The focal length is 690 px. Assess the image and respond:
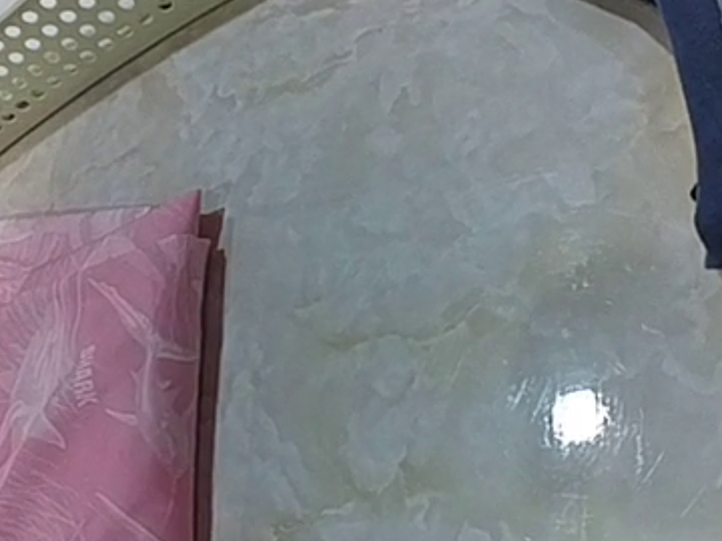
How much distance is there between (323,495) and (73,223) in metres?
0.21

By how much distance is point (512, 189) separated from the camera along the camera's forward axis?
245 millimetres

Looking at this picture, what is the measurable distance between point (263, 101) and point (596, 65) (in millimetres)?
155

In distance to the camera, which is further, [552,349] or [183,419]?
[183,419]

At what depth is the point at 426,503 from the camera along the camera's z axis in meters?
0.22

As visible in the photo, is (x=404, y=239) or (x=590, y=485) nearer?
(x=590, y=485)

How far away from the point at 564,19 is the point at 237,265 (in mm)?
172

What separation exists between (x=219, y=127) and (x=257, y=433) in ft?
0.50

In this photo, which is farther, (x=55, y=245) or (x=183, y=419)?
(x=55, y=245)

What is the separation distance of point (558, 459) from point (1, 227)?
13.02 inches

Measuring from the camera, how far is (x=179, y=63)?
364mm

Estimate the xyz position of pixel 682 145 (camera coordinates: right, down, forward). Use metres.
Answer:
(0.113, -0.046, 0.221)

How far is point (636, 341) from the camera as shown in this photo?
0.677 ft

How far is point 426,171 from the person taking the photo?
26.5 cm

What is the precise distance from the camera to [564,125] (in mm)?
245

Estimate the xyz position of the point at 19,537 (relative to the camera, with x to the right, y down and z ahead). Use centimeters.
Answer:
(-14.5, 10.6, 24.6)

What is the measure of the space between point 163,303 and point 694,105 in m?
0.20

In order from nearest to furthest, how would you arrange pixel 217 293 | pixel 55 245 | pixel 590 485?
pixel 590 485, pixel 217 293, pixel 55 245

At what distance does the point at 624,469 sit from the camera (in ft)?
0.64

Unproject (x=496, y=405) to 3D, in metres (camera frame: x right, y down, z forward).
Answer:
(0.045, 0.045, 0.220)

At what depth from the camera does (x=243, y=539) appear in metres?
0.25

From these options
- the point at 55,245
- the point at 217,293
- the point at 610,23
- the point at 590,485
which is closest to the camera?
the point at 590,485

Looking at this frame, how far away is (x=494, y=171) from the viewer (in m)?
0.25
